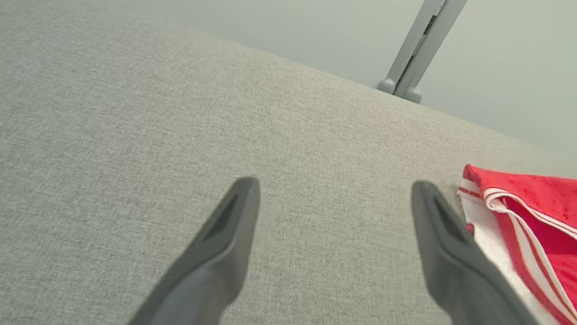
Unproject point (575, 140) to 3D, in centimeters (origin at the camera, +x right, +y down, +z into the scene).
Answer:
(73.3, -5.8, 90.2)

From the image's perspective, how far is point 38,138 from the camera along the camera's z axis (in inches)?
9.75

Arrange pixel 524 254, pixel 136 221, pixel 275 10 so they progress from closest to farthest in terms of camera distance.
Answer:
pixel 136 221, pixel 524 254, pixel 275 10

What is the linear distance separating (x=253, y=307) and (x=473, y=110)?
0.85 m

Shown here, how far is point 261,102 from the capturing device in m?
0.35

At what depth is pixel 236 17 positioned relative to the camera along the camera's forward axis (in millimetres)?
786

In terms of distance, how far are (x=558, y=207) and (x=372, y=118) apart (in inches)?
7.42

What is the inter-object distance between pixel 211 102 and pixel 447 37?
648 millimetres

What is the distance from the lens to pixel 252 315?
0.658 ft

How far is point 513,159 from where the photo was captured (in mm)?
434

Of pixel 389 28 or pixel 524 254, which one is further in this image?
pixel 389 28

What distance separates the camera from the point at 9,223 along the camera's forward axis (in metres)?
0.20

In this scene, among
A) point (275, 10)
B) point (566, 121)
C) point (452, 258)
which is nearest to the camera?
point (452, 258)

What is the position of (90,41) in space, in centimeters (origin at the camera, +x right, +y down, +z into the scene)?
(-17.4, -10.6, 35.0)

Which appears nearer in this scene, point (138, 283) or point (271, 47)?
point (138, 283)

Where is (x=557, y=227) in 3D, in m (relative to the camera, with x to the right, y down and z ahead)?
(0.196, 0.047, 0.257)

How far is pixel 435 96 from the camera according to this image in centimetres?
86.9

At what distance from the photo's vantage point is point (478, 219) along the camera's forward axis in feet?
1.00

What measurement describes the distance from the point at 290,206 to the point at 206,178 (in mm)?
59

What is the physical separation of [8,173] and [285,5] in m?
0.65

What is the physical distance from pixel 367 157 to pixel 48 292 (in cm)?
24.3

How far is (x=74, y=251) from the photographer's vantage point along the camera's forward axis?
20.1 cm

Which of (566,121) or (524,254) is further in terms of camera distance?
(566,121)
